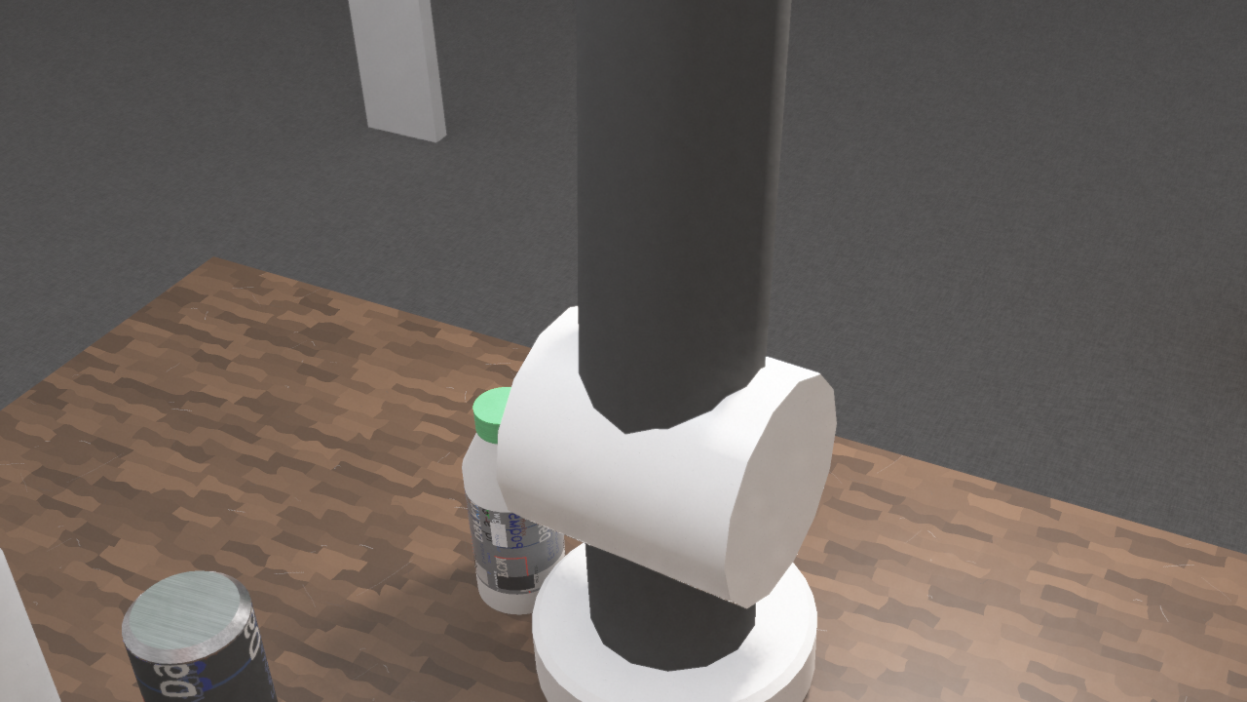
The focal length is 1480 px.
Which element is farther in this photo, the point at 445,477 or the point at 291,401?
the point at 291,401

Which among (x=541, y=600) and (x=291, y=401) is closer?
(x=541, y=600)

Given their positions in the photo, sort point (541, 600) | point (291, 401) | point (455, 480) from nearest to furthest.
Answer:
point (541, 600)
point (455, 480)
point (291, 401)

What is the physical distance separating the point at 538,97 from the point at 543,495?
256.2 cm

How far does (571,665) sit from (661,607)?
62 millimetres

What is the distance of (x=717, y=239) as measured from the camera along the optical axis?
583 mm

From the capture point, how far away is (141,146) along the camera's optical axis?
3.035 meters

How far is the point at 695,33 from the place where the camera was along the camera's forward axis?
1.767ft

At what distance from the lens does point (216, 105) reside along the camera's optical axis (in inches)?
125.03

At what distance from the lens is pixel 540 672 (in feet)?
2.409

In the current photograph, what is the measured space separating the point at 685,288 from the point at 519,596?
0.257 meters

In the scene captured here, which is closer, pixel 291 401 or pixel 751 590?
pixel 751 590

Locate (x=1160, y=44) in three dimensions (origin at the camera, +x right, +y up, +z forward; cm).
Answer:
(117.0, 66.7, 323.0)

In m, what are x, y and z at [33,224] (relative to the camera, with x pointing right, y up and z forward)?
(-1.110, 0.237, 2.792)

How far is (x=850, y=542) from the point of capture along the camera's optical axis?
32.48 inches

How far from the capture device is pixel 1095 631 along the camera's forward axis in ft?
2.506

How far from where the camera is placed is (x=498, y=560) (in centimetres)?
76.9

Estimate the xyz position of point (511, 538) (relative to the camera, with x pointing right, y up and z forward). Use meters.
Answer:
(-0.057, -0.096, 0.758)

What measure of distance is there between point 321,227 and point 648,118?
2.258 m

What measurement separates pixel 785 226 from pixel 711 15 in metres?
2.156

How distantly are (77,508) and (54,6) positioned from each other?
3.144 m

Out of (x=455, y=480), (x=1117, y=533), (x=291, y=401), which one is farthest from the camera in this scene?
(x=291, y=401)

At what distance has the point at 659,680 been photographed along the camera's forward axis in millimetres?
703
